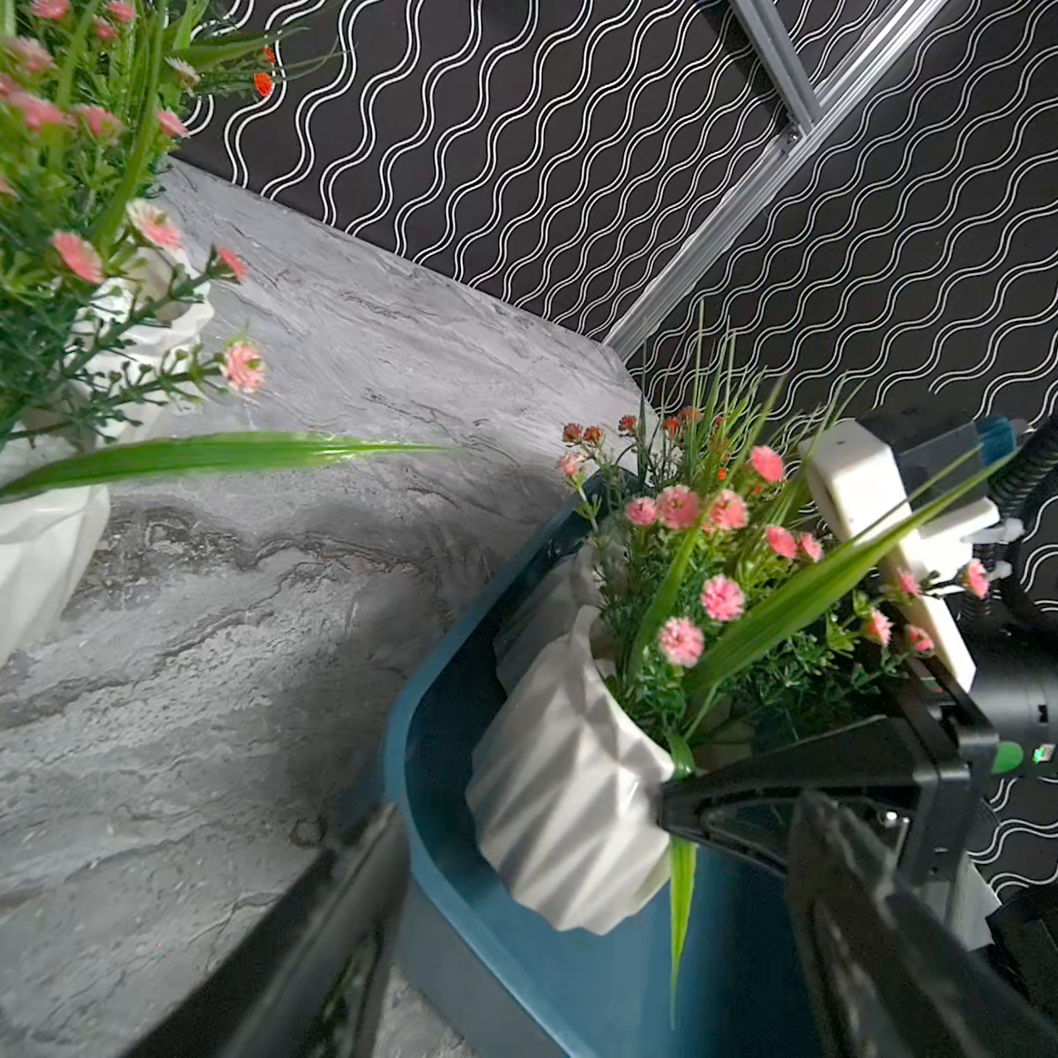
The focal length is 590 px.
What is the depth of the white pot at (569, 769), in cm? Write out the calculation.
Real size ≈ 9.0 cm
Edge pixels: (516, 686), (630, 915)
Apparent size = √((630 - 516)² + (915 - 686)²) = 256 px
Depth = focal length × real size / apparent size = 590 × 9.0 / 256 = 20.7 cm
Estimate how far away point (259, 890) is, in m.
0.211
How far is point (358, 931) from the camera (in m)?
0.078
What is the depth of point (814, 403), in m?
0.798
